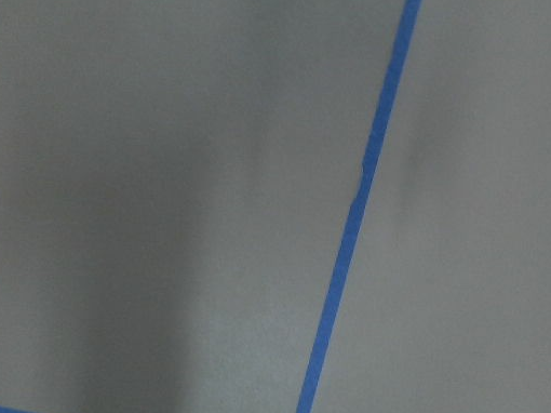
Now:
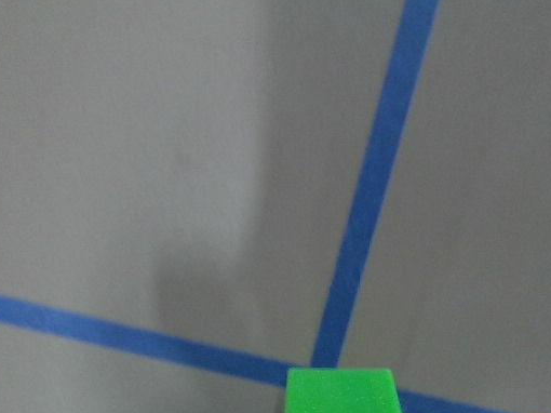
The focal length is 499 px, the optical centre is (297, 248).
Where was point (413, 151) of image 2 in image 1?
[332, 358]
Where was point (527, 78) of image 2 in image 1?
[383, 325]
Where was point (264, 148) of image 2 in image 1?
[260, 358]
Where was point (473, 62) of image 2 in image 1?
[358, 318]
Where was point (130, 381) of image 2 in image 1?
out of view
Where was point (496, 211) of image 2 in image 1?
[373, 384]
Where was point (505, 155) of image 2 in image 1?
[375, 358]
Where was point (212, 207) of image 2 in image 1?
[235, 386]
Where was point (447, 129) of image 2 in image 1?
[347, 348]
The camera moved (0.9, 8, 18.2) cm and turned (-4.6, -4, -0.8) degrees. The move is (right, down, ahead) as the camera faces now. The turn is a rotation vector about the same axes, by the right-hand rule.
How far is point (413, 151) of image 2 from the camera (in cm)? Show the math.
In image 1: (332, 358)
Lens distortion: small
Without the rotation = (332, 358) rotated by (4.6, 4, 0.8) degrees = (365, 318)
Shift in y = 318 - 151 = 167 px
Pixels from centre = 318 - 248 = 70 px
Depth = (focal length * move down - pixels from centre * move ahead) / shift = (499 * 8 - 70 * 18.2) / 167 = (3992 - 1274) / 167 = 2718 / 167 = 16.3 cm
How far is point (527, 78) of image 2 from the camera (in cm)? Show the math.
In image 1: (383, 325)
Lens distortion: small
Without the rotation = (383, 325) rotated by (4.6, 4, 0.8) degrees = (418, 287)
Shift in y = 287 - 78 = 209 px
Pixels from centre = 287 - 248 = 39 px
Depth = (focal length * move down - pixels from centre * move ahead) / shift = (499 * 8 - 39 * 18.2) / 209 = (3992 - 709.8) / 209 = 3282.2 / 209 = 15.7 cm
